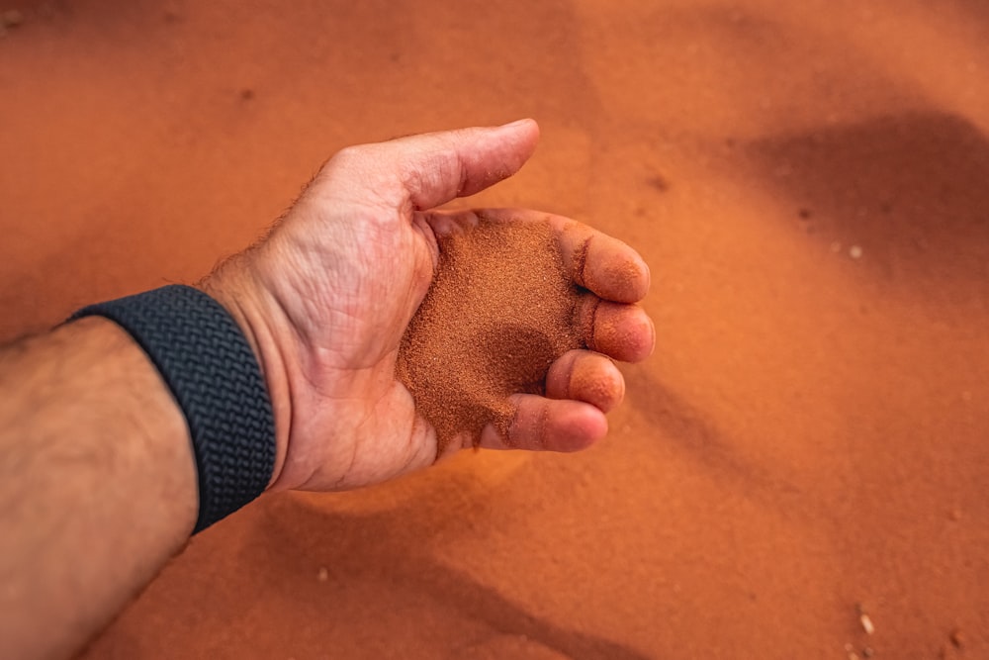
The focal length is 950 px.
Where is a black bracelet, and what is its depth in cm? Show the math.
Location: (207, 390)
Edge pixels: (159, 289), (256, 497)
Apparent size = sqrt((256 - 159)^2 + (497 - 289)^2) = 230 px
Physical size: about 6.4 cm
Depth = focal length * physical size / apparent size = 950 * 6.4 / 230 = 26.4 cm
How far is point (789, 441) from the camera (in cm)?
34.3
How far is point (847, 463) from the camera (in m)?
0.342
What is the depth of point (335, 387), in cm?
29.3
